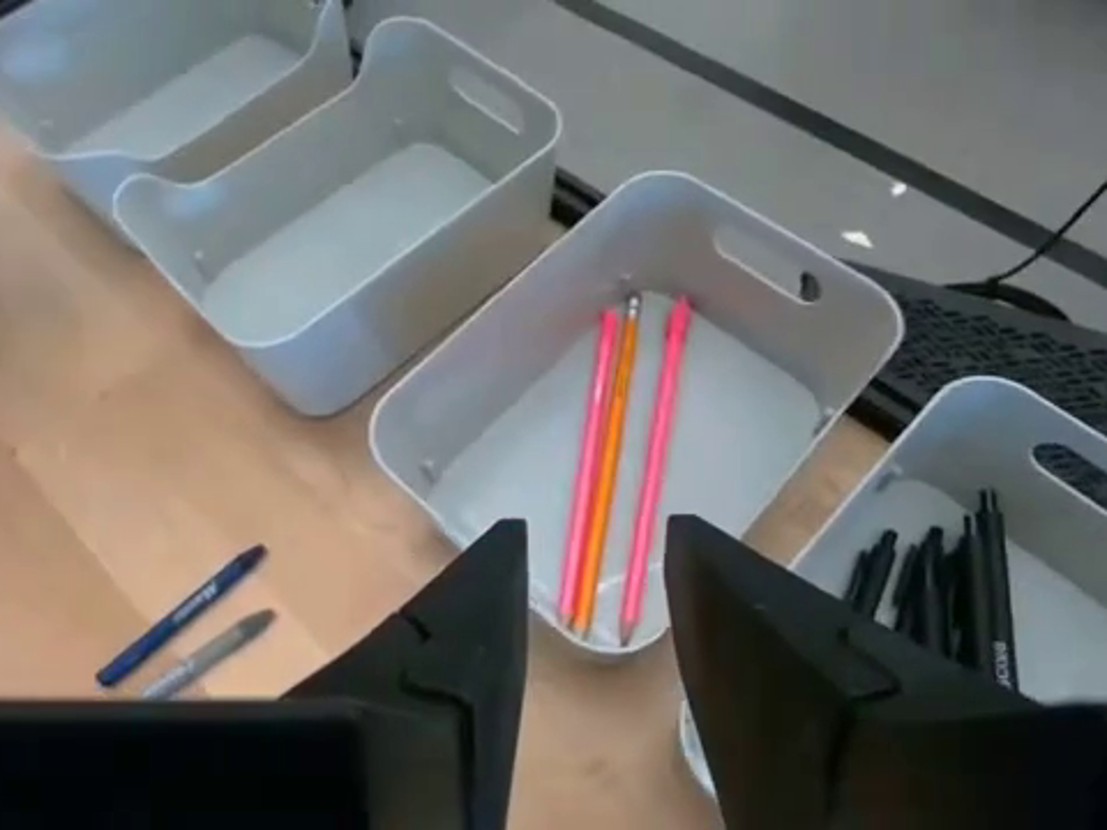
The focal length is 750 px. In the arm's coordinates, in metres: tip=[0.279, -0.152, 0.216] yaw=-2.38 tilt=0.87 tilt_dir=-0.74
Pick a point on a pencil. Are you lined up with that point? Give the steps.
Pencil: at (635, 300)
Where the gripper would land if it went straight down: (590, 730)
Offset right in the picture ≈ 0.033 m
Offset up in the picture ≈ 0.210 m
Picture right, in the arm's axes = (cos(yaw), sin(yaw)) = (cos(-2.38), sin(-2.38)) = (-0.724, -0.690)
Picture up, in the arm's axes = (-sin(yaw), cos(yaw)) = (0.690, -0.724)
Move = offset right * picture right + offset up * picture up = 0.033 * (-0.724, -0.690) + 0.210 * (0.690, -0.724) = (0.121, -0.175) m
New position = tip + move = (0.279, -0.152) + (0.121, -0.175) = (0.400, -0.327) m
Distance to move = sqrt(0.121^2 + (-0.175)^2) = 0.213 m
Lined up (within 0.02 m)? 0.213 >= 0.02, so no
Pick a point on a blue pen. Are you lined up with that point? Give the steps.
Blue pen: at (250, 556)
Where the gripper would land if it went straight down: (590, 730)
Offset right in the picture ≈ -0.156 m
Offset up in the picture ≈ 0.076 m
Picture right, in the arm's axes = (cos(yaw), sin(yaw)) = (cos(-2.38), sin(-2.38)) = (-0.724, -0.690)
Picture up, in the arm's axes = (-sin(yaw), cos(yaw)) = (0.690, -0.724)
Move = offset right * picture right + offset up * picture up = -0.156 * (-0.724, -0.690) + 0.076 * (0.690, -0.724) = (0.165, 0.053) m
New position = tip + move = (0.279, -0.152) + (0.165, 0.053) = (0.444, -0.099) m
Distance to move = sqrt(0.165^2 + 0.053^2) = 0.173 m
Lined up (within 0.02 m)? 0.173 >= 0.02, so no
